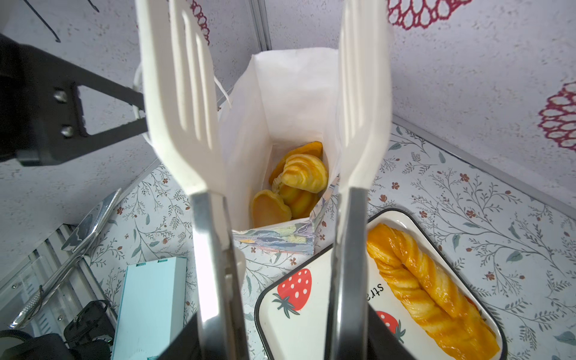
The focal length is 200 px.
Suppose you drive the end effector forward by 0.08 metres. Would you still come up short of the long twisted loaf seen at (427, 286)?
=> Yes.
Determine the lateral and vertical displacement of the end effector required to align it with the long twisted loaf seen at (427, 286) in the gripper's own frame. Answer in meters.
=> 0.243 metres to the right, 0.225 metres down.
